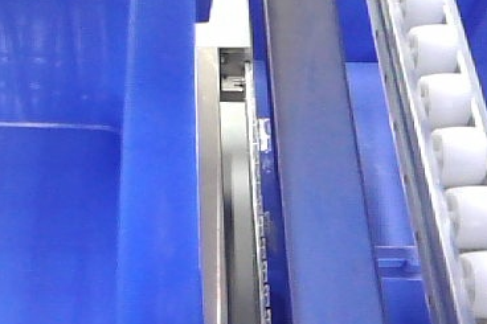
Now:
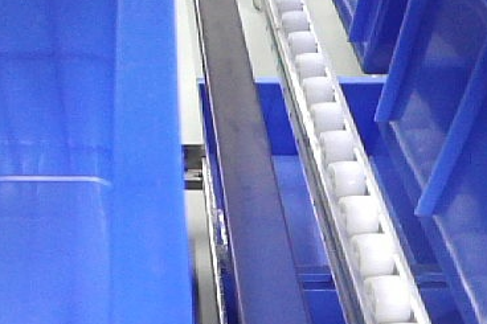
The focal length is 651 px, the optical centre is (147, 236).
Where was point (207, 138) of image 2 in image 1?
[264, 47]
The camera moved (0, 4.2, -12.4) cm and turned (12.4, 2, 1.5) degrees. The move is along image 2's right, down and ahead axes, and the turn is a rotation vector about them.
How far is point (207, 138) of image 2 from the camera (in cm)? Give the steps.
In image 1: (264, 47)
Lens distortion: small
Corrected for the turn = (264, 47) rotated by (-12.4, -2, -1.5) degrees = (234, 191)
Disparity in y = 191 - 138 = 53 px
Pixels from centre = 191 - 236 = -45 px
Depth = (focal length * move down - pixels from centre * move ahead) / disparity = (651 * 4.2 - (-45) * (-12.4)) / 53 = (2734.2 - 558) / 53 = 2176.2 / 53 = 41.1 cm
